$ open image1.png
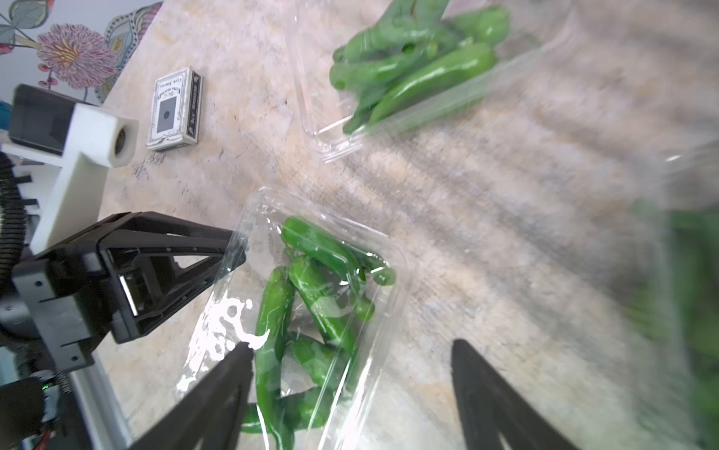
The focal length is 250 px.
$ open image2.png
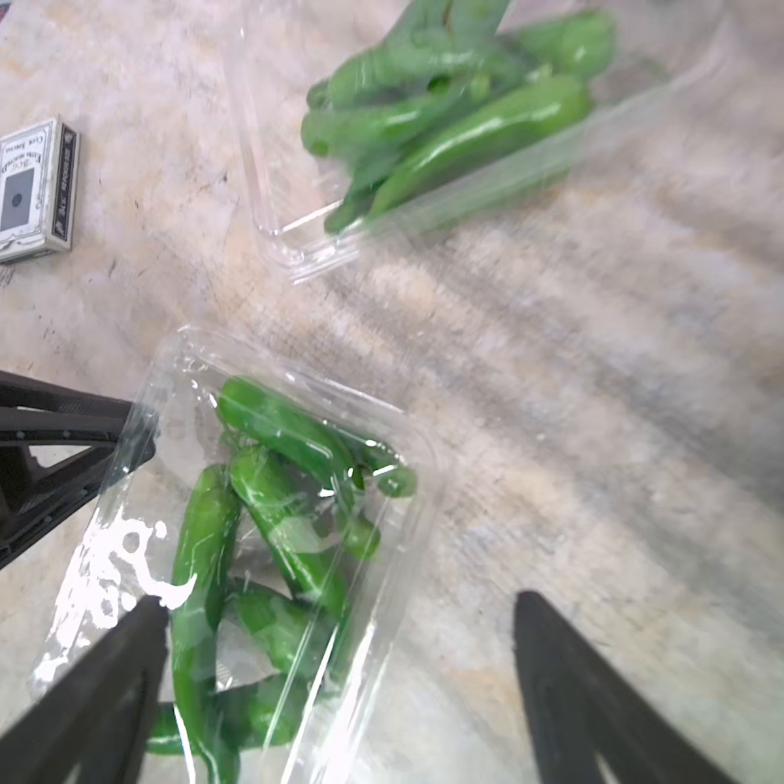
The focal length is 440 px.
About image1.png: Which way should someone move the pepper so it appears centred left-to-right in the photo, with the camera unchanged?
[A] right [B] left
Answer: B
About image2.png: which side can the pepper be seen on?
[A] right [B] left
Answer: A
